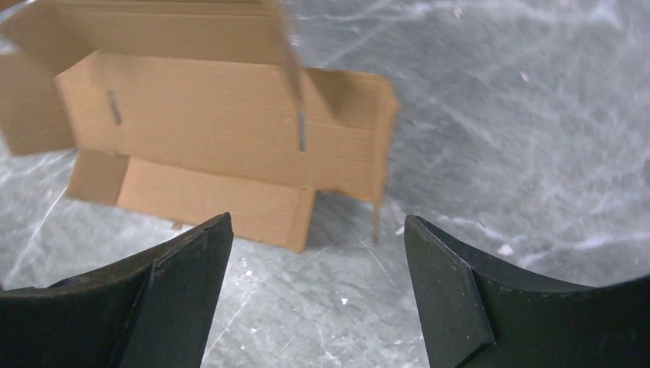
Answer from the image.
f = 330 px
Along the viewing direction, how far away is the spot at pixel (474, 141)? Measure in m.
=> 0.255
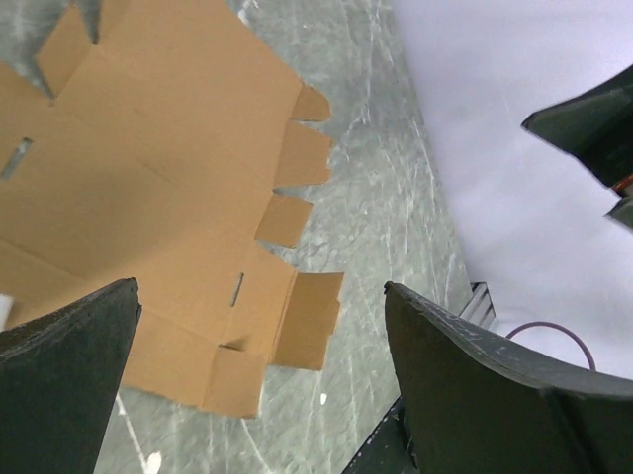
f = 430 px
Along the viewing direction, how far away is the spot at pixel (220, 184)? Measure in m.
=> 0.338
